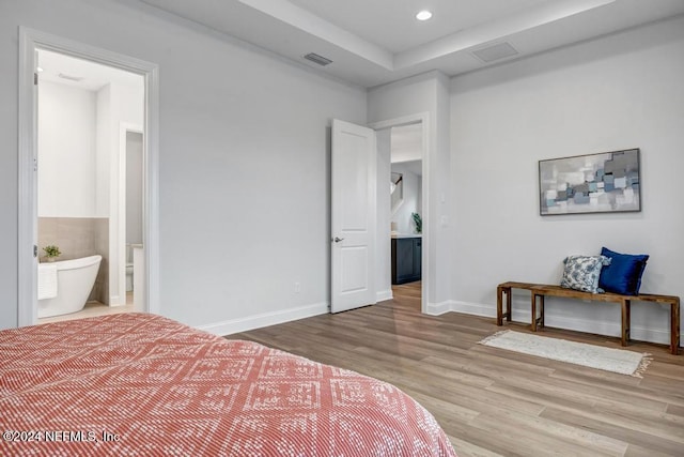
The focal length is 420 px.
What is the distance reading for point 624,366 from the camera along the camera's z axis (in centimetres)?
307

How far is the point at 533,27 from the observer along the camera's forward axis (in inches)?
153

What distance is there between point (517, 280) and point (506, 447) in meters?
2.94

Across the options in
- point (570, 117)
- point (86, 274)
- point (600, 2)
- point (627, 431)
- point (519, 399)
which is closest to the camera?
point (627, 431)

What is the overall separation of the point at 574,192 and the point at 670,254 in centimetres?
97

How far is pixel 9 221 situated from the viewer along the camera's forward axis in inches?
108

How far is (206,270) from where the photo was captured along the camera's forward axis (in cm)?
379

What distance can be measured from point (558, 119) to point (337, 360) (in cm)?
332

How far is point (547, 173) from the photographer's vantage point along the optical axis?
438 cm

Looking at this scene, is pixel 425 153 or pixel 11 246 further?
pixel 425 153

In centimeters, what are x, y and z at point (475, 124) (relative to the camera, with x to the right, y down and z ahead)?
(158, -123, 496)

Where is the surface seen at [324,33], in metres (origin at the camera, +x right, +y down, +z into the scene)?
(-0.17, -1.91, 4.10)

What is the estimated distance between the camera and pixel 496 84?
4781 millimetres

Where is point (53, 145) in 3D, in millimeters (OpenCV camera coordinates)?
(-3755, -1087, 5438)

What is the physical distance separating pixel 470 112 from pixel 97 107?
4981 mm

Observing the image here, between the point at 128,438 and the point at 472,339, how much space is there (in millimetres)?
3513

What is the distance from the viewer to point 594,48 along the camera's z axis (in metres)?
4.10

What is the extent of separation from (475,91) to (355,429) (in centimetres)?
486

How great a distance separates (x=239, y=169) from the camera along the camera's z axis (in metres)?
4.06

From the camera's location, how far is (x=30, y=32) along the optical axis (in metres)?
2.84

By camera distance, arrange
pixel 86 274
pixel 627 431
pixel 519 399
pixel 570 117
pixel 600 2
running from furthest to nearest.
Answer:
pixel 86 274, pixel 570 117, pixel 600 2, pixel 519 399, pixel 627 431

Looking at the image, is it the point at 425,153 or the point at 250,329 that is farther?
the point at 425,153

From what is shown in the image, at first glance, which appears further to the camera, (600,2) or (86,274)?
(86,274)
